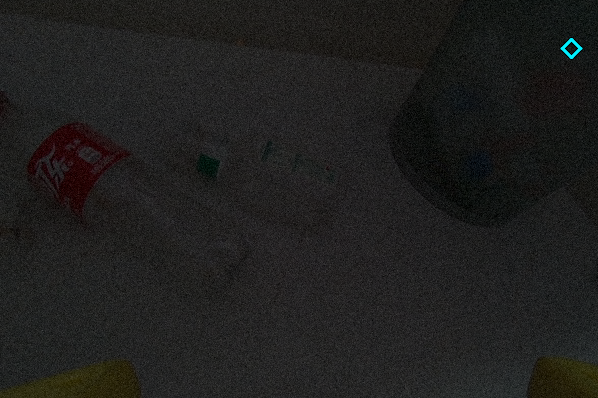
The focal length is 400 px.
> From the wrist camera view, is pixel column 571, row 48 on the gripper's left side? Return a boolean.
false
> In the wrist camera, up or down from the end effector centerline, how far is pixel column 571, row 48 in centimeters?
6.6 up
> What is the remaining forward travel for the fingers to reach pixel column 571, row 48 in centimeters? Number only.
29.2
